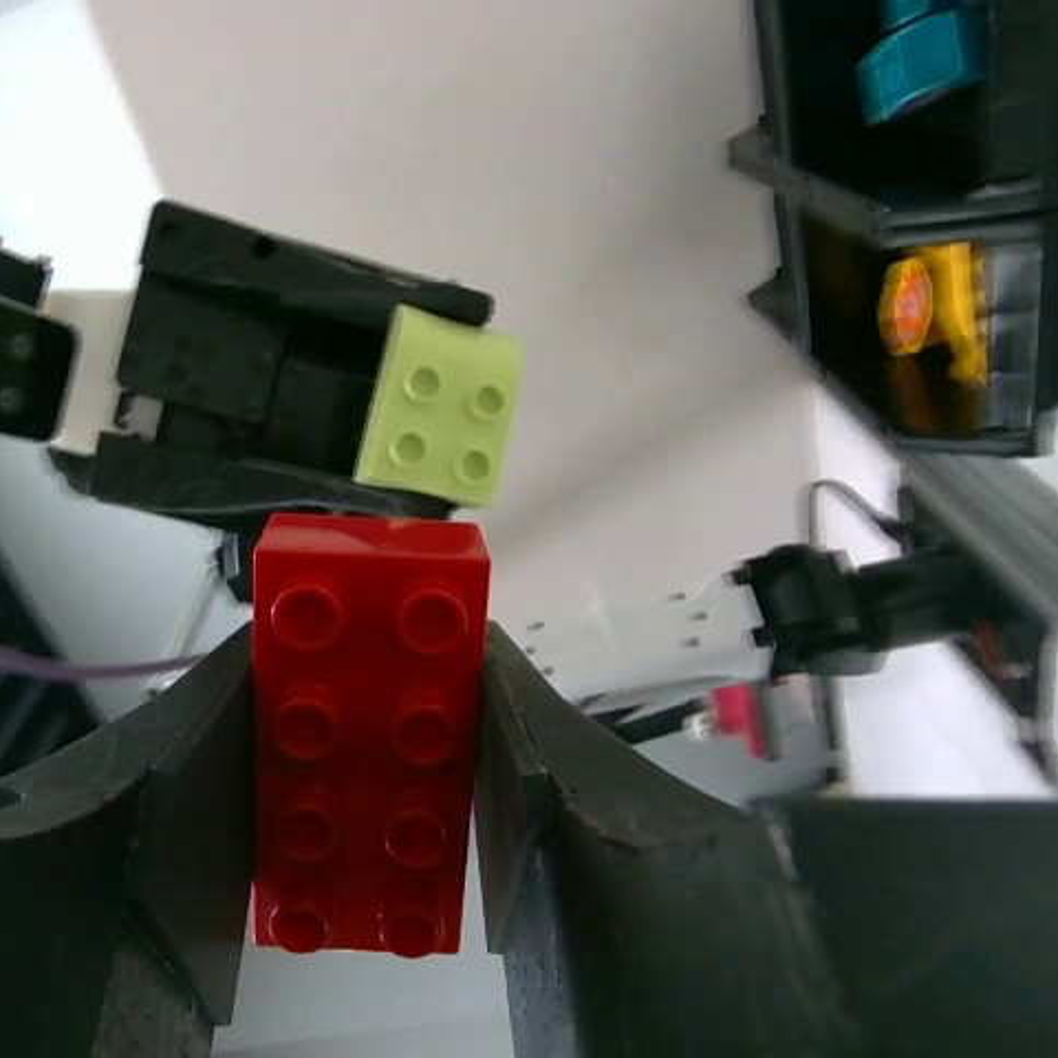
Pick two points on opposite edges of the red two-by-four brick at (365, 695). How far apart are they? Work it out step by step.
Real size ≈ 6.1 cm
Edges: (355, 951), (373, 519)
Size in pixels = √((373 - 355)² + (951 - 519)²) = 432 px
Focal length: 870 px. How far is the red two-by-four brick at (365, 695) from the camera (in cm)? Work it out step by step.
Distance from the camera = focal length · real size / size in pixels = 870 · 6.1 / 432 = 12.3 cm
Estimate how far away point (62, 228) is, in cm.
347.0
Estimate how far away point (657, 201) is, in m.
0.76
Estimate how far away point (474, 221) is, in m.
0.78
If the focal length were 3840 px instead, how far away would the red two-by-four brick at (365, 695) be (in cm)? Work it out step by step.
Distance from the camera = focal length · real size / size in pixels = 3840 · 6.1 / 432 = 54.2 cm
